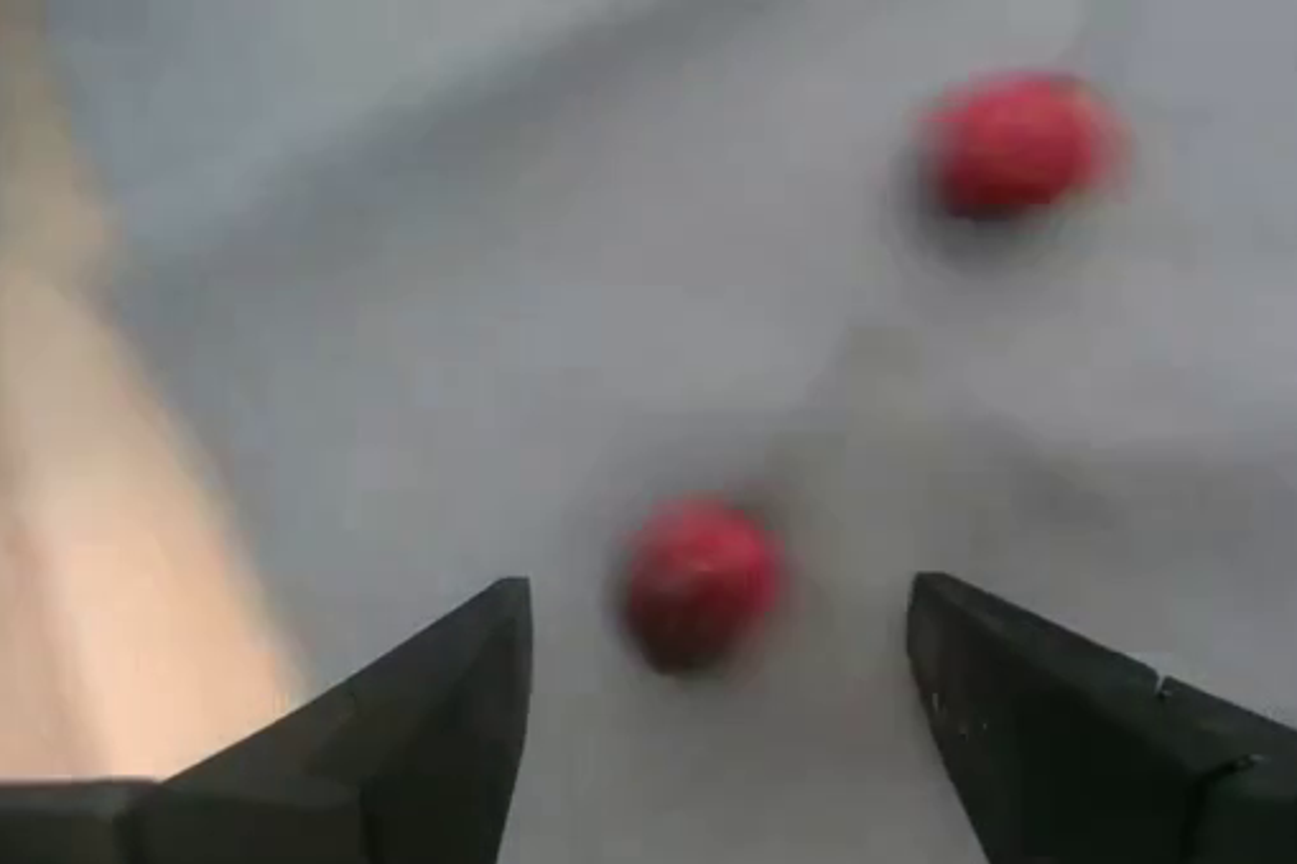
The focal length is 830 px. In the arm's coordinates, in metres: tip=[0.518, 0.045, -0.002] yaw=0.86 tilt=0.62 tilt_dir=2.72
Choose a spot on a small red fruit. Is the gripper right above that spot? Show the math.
Small red fruit: pixel (696, 584)
Where the gripper would land: (725, 604)
Offset right in the image ~ -0.004 m
Offset up in the image ~ 0.003 m
Image right, in the arm's axes = (cos(yaw), sin(yaw)) = (cos(0.86), sin(0.86)) = (0.652, 0.758)
Image up, in the arm's axes = (-sin(yaw), cos(yaw)) = (-0.758, 0.652)
Move = offset right * image right + offset up * image up = -0.004 * (0.652, 0.758) + 0.003 * (-0.758, 0.652) = (-0.005, -0.001) m
New position = tip + move = (0.518, 0.045) + (-0.005, -0.001) = (0.513, 0.044) m
Length of the move = sqrt((-0.005)**2 + (-0.001)**2) = 0.005 m
Lined up (within 0.02 m)? 0.005 < 0.02, so yes
